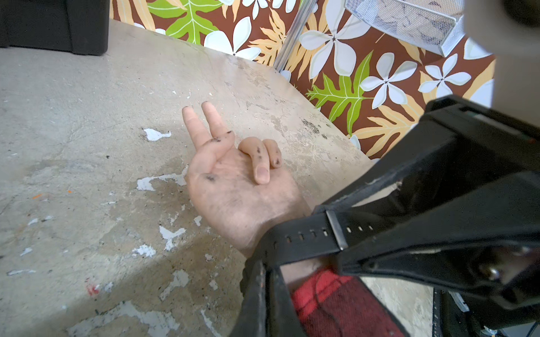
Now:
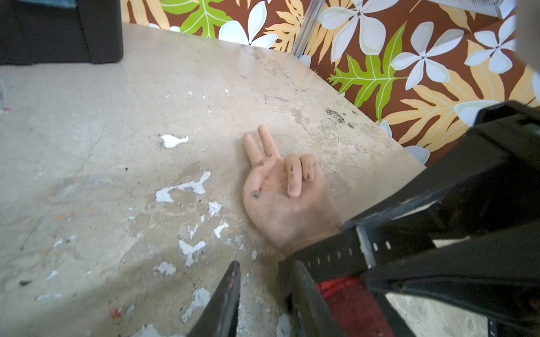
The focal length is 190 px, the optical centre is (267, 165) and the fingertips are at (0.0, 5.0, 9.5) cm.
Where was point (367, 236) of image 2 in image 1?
[337, 220]
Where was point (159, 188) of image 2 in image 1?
[140, 177]
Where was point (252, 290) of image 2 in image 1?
[229, 274]
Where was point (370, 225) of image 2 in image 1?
[340, 209]
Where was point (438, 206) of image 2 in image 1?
[397, 193]
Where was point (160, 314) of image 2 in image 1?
[139, 292]
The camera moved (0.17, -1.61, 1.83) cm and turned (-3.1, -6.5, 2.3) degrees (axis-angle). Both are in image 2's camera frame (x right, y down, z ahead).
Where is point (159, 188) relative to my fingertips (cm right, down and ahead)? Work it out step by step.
In image 1: (140, 177)
Lens distortion: small
Corrected for the turn = (140, 177) rotated by (3.1, 6.5, -2.3) degrees = (170, 171)
Disparity in y = 171 - 188 = -17 px
Pixels from centre = 171 - 165 = 6 px
Depth = (focal length * move down - pixels from centre * move ahead) / disparity = (190 * (-1.61) - 6 * 1.83) / (-17) = (-305.9 - 10.98) / (-17) = -316.88 / (-17) = 18.6 cm
Right of the camera: about -10.7 cm
Down from the camera: about 2.1 cm
From the fingertips = (right, down, depth) - fingertips = (-10.7, 2.1, 18.6) - (0.0, 5.0, 9.5) = (-10.7, -2.9, 9.1) cm
Between the fingers? no
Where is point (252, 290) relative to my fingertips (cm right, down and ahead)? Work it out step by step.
In image 1: (229, 274)
Lens distortion: small
Corrected for the turn = (229, 274) rotated by (3.1, 6.5, -2.3) degrees = (256, 260)
Disparity in y = 260 - 290 = -30 px
Pixels from centre = 260 - 165 = 95 px
Depth = (focal length * move down - pixels from centre * move ahead) / disparity = (190 * (-1.61) - 95 * 1.83) / (-30) = (-305.9 - 173.85) / (-30) = -479.75 / (-30) = 16.0 cm
Right of the camera: about -1.3 cm
Down from the camera: about 9.9 cm
From the fingertips = (right, down, depth) - fingertips = (-1.3, 9.9, 16.0) - (0.0, 5.0, 9.5) = (-1.3, 4.9, 6.5) cm
Between the fingers? no
